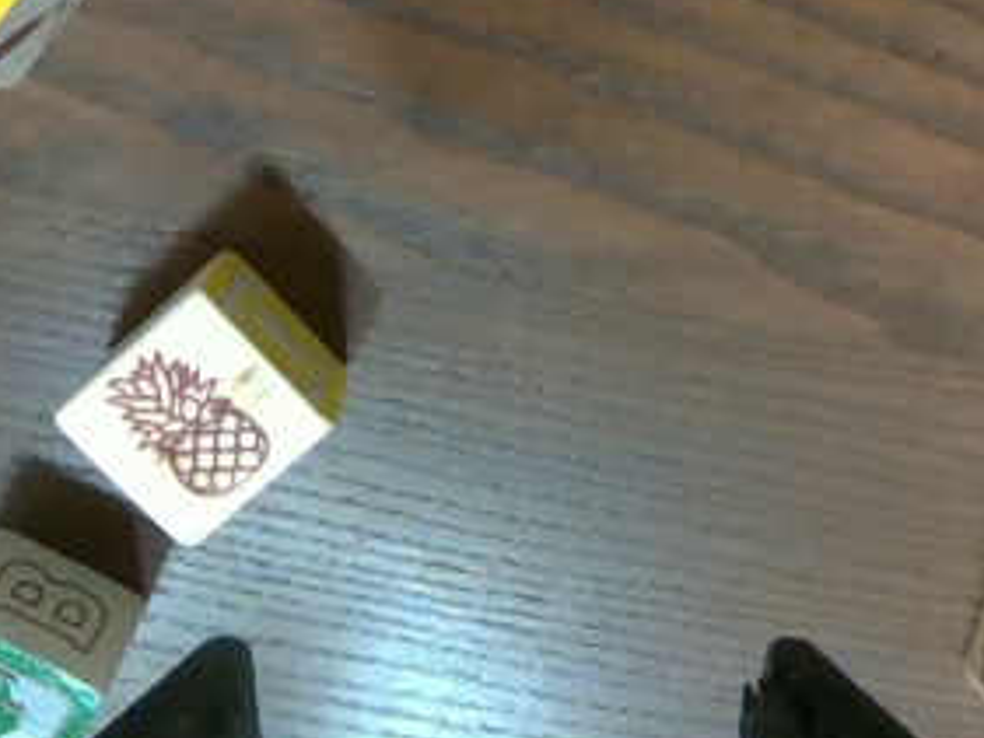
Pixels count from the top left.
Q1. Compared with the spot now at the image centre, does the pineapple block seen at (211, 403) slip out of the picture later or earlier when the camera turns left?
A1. later

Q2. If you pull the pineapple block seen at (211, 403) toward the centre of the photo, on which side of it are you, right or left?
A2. right

